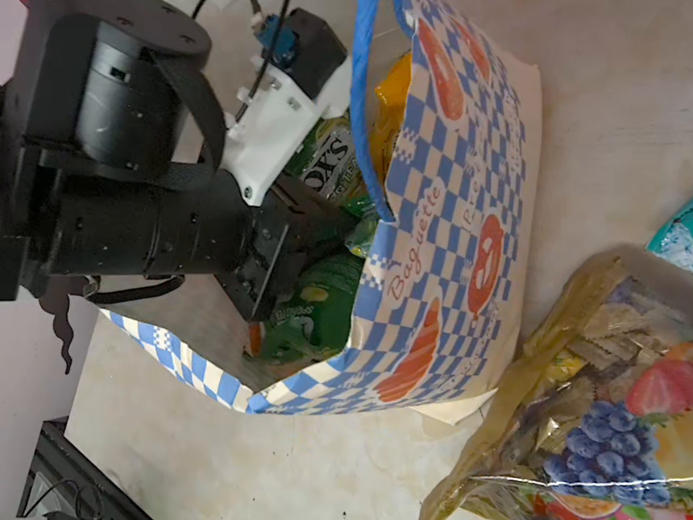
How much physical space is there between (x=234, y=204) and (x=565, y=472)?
0.720ft

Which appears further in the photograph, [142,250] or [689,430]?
[689,430]

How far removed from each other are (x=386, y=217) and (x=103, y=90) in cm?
12.4

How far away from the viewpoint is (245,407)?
10.46 inches

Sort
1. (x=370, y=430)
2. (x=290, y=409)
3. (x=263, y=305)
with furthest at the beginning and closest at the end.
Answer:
(x=370, y=430), (x=263, y=305), (x=290, y=409)

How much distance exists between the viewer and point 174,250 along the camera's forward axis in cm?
25.9

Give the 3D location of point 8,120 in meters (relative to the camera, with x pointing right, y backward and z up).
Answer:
(-0.141, -0.203, 0.054)

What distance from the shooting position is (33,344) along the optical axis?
75.2 centimetres

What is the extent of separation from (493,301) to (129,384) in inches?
20.75

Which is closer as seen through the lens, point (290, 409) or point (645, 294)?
point (290, 409)

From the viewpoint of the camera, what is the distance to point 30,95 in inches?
7.46

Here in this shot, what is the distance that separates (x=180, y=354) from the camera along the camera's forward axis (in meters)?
0.28

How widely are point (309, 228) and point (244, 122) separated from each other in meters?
0.07

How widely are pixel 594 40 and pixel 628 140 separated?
0.09m

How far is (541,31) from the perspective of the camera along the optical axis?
48.2cm

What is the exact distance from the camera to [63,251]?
0.711 feet

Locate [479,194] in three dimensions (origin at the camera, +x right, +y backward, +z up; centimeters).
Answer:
(6.7, -30.3, 3.3)

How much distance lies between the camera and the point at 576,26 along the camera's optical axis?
1.527ft

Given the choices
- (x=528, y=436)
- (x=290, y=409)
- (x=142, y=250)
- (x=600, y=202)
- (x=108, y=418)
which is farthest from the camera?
(x=108, y=418)

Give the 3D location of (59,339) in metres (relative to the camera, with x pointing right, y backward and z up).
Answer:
(-0.450, -0.782, -0.114)

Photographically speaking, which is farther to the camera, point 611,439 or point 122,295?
point 611,439

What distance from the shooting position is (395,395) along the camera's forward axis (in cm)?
30.7

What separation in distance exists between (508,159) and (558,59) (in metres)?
0.18
